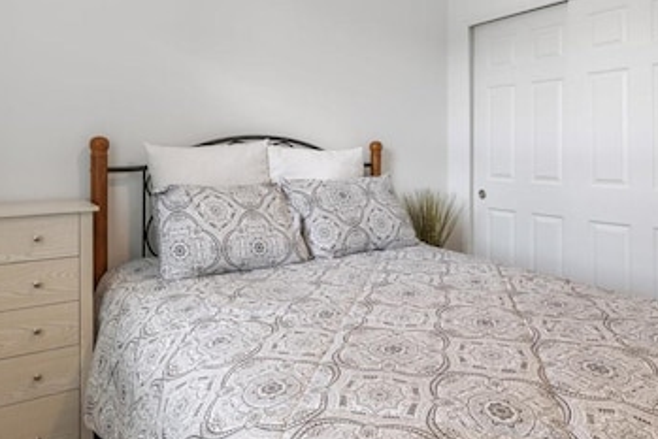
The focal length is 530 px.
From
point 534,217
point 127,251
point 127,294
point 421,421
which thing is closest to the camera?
point 421,421

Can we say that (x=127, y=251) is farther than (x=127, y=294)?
Yes

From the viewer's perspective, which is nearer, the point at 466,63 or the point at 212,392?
the point at 212,392

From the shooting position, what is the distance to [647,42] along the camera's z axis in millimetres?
2410

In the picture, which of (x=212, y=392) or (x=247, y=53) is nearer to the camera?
(x=212, y=392)

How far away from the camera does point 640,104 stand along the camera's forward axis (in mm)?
2480

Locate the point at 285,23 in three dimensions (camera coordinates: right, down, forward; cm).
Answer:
(-23, -106, 274)

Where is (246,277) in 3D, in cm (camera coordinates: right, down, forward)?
(-30, 20, 197)

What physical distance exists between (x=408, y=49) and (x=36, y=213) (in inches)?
90.5

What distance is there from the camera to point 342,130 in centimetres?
301

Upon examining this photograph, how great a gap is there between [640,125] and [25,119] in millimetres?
2771

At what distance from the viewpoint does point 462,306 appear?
1.61 m

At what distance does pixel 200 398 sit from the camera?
3.73 ft

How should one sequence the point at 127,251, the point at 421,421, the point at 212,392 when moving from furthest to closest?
the point at 127,251, the point at 212,392, the point at 421,421

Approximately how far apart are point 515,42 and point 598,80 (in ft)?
2.00

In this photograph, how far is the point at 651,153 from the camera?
2463 millimetres

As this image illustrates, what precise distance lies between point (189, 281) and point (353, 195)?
84 cm

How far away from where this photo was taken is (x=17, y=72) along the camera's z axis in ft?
6.93

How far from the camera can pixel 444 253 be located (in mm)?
2372

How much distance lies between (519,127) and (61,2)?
2479 millimetres

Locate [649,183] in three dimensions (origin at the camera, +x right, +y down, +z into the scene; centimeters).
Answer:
(156, -18, 250)

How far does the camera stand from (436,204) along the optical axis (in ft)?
11.0

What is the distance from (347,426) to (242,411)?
216 mm
